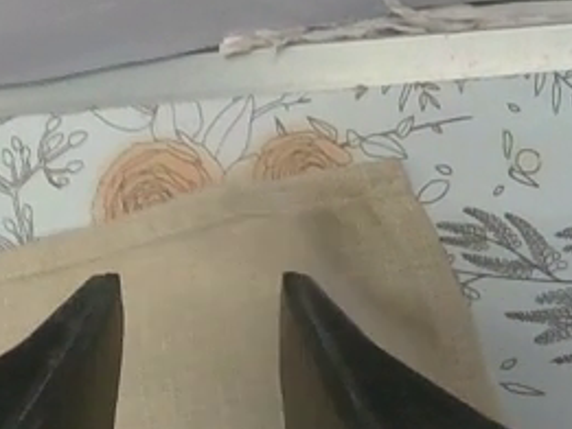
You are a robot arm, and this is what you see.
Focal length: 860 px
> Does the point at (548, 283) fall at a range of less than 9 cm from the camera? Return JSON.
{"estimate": false}
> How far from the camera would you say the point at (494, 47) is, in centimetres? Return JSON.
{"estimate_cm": 22.8}
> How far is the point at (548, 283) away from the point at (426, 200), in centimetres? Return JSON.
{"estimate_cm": 3.5}
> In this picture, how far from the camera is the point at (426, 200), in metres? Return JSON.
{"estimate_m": 0.218}
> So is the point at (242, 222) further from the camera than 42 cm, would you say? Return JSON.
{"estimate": false}
